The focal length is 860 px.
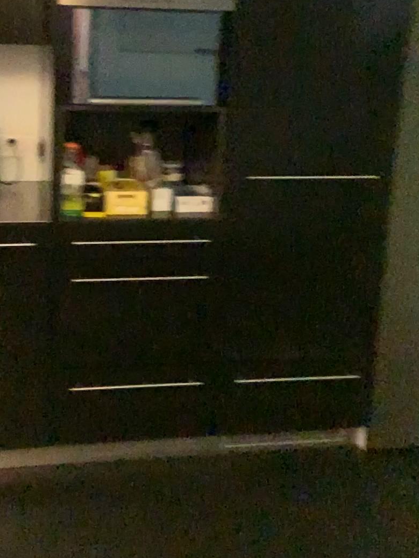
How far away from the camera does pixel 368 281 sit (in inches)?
121

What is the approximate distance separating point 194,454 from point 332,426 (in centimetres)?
52

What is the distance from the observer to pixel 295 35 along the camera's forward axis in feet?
8.89

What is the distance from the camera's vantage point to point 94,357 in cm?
289

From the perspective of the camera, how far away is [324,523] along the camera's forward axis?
2818 mm

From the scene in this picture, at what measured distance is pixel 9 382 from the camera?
112 inches

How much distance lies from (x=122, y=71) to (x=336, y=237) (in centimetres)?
94

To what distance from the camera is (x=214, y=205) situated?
2.84m

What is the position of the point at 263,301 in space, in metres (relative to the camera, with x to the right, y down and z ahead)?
(0.18, 0.08, 2.98)

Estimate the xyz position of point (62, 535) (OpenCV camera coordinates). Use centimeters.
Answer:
(-45, 77, 265)

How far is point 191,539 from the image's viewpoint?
2686 mm

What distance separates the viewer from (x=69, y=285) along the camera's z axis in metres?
2.78

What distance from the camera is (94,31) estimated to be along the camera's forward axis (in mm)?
2548

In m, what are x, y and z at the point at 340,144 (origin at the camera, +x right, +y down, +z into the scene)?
(0.44, -0.45, 2.87)
